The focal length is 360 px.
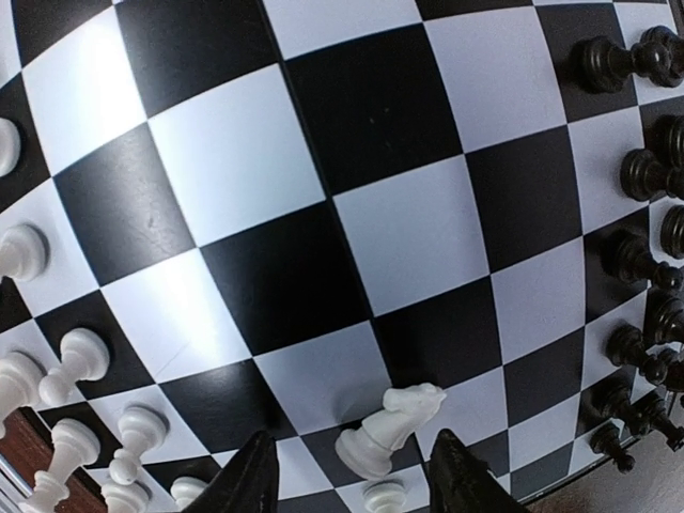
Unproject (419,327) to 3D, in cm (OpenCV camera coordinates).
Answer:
(1.8, 1.9, 9.1)

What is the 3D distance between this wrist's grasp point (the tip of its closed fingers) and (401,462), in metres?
0.03

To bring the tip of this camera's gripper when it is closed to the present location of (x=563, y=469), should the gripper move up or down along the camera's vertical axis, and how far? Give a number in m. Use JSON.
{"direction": "down", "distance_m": 0.046}

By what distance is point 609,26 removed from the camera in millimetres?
69

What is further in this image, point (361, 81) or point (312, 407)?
point (312, 407)

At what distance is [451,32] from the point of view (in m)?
0.07

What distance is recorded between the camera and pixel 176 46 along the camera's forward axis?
0.210 ft

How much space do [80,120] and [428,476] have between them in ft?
0.50

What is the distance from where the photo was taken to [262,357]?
0.293ft

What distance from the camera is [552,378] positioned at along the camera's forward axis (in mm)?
104

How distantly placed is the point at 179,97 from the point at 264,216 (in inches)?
1.30

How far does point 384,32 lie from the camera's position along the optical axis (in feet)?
0.22

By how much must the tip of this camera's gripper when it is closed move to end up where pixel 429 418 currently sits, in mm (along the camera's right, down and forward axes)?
(21, -8, 2)

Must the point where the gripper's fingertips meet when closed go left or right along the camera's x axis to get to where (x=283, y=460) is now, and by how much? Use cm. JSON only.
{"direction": "left", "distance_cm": 2.2}

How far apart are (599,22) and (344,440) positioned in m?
0.14

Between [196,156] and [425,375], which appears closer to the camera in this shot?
[196,156]

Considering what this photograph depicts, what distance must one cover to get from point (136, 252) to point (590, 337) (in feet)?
0.45

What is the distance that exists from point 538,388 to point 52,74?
168mm

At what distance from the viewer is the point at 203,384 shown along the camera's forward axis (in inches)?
3.56

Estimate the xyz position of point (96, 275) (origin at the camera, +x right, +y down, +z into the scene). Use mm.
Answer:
(-64, 6, 78)

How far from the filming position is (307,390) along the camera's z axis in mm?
94

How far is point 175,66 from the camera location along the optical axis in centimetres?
6.6

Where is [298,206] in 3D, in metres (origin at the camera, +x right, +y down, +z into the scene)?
(-0.011, -0.010, 0.078)
